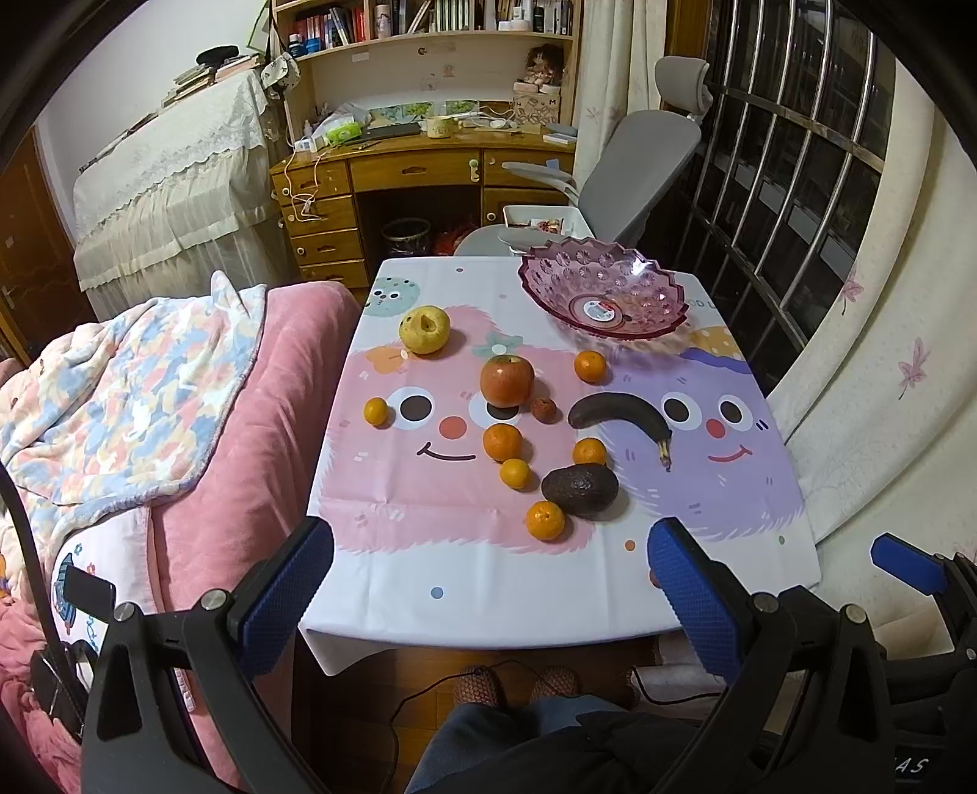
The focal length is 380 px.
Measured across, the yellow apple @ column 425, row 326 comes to 7.1 centimetres.
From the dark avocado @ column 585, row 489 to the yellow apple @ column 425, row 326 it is 30.6 centimetres.
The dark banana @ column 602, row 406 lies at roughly 45.6 centimetres from the camera.
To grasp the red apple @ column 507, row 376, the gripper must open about 6.4 centimetres.
